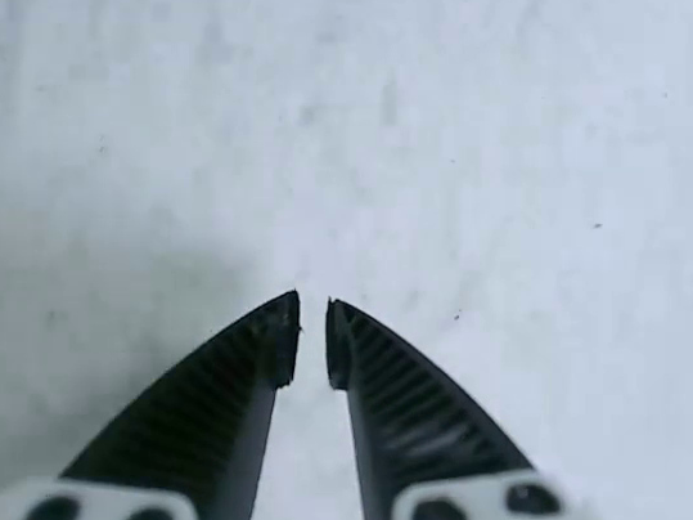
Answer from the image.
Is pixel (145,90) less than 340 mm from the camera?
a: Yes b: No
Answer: a
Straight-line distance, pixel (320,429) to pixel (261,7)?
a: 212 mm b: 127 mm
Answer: b
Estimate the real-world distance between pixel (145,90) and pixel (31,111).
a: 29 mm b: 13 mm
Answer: a
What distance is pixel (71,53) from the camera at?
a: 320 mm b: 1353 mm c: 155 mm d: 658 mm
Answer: c
